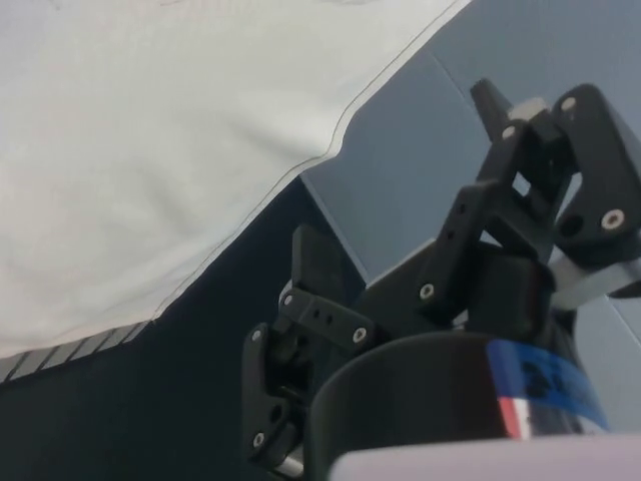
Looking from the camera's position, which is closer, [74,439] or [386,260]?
[74,439]

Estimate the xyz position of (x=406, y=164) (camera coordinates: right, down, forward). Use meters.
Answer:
(0.170, -0.177, 1.238)

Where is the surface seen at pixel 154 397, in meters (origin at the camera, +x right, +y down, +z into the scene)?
(-0.245, 0.212, 0.893)

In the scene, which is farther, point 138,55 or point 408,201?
point 408,201

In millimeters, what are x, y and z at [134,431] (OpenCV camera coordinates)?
(-260, 249, 851)

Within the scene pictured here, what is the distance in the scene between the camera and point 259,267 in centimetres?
116.2

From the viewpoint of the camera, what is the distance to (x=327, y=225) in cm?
137.3

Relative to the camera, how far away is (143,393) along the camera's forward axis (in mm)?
885

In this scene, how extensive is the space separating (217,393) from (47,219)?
560 millimetres

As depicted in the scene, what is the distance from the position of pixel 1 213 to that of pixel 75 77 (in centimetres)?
13.4

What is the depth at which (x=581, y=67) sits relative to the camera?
3.310 feet

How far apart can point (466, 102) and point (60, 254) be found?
83.7 centimetres

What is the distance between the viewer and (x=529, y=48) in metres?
1.06

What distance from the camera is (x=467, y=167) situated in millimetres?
1157

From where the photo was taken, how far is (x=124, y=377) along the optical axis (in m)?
0.88

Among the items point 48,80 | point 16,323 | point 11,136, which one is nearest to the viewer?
point 48,80

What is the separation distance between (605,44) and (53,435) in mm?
992

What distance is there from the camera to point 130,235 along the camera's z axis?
1.855 feet

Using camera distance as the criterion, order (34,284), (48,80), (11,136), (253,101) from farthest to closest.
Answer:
(34,284), (253,101), (11,136), (48,80)

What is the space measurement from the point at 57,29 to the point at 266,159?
0.28 metres

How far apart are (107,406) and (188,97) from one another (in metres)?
0.56

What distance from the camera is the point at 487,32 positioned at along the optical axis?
109.7cm

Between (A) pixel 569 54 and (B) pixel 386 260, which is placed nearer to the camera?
(A) pixel 569 54
